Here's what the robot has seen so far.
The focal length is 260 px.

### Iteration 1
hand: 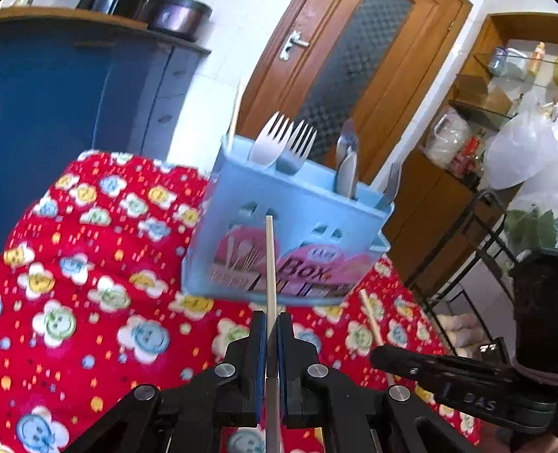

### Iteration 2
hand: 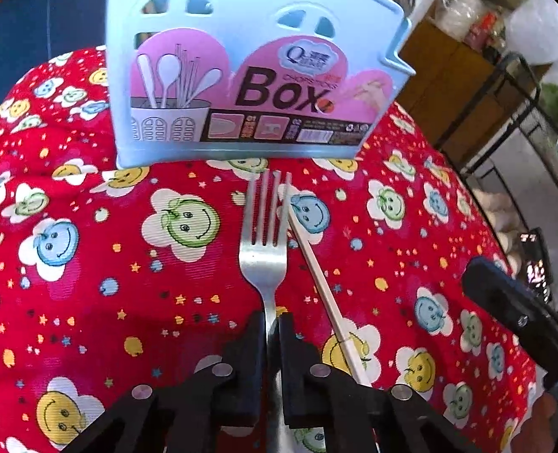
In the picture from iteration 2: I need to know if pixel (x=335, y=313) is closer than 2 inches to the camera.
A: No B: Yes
A
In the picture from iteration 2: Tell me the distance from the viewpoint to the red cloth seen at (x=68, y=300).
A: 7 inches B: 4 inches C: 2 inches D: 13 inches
B
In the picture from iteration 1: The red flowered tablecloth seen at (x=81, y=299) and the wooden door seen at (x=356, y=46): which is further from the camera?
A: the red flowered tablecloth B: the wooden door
B
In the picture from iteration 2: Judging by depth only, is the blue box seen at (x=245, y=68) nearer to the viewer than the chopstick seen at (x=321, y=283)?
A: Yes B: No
A
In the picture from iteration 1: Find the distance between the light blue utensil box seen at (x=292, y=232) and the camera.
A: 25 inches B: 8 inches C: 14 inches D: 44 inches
B
